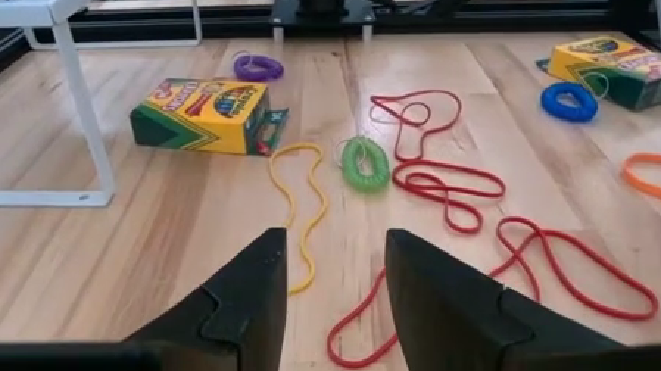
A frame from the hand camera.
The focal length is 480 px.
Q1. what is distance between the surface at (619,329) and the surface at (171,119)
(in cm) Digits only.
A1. 31.5

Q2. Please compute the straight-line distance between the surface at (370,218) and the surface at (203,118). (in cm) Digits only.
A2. 15.1

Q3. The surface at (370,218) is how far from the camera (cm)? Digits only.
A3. 31.1

